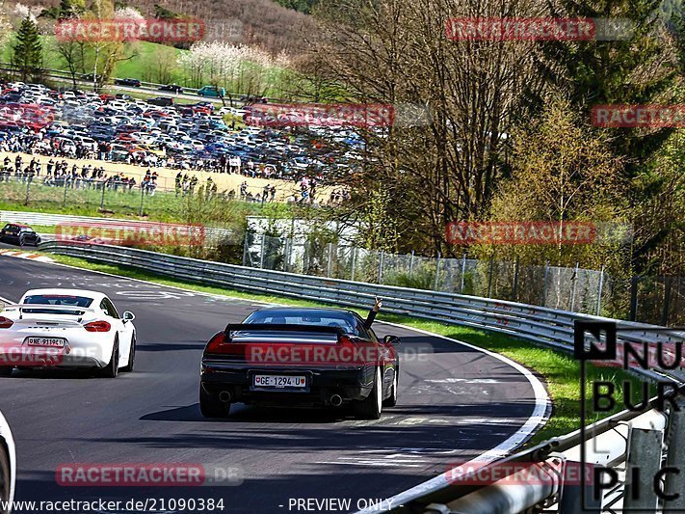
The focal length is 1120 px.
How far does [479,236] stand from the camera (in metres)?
39.7

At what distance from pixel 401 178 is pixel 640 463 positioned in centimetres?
3979

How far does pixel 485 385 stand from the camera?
58.5 feet

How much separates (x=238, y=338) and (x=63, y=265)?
43.2 m

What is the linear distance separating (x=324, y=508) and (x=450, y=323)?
2639 cm

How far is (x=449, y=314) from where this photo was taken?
112ft

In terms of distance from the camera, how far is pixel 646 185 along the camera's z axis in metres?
43.3

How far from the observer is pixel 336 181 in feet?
150

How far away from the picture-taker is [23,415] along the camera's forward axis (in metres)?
12.1

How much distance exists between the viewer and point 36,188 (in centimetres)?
7860

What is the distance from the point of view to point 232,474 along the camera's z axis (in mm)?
8811

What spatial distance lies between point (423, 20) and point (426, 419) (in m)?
32.8

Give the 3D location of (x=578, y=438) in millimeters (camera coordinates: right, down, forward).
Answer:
(1075, 825, 5119)

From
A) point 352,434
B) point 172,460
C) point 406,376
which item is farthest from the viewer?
point 406,376

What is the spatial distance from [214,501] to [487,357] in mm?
16473

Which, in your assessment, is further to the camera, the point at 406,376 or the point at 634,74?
the point at 634,74

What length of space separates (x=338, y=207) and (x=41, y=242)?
80.6 feet

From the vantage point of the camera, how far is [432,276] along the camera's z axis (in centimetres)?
3991

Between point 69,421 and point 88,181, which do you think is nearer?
point 69,421

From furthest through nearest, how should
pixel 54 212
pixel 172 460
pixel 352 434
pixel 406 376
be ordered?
1. pixel 54 212
2. pixel 406 376
3. pixel 352 434
4. pixel 172 460

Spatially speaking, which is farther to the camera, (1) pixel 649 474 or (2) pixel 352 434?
(2) pixel 352 434

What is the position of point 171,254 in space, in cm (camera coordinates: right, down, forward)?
(-819, -14, 5393)

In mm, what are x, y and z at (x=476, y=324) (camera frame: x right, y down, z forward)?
(3859, 1943, 32380)
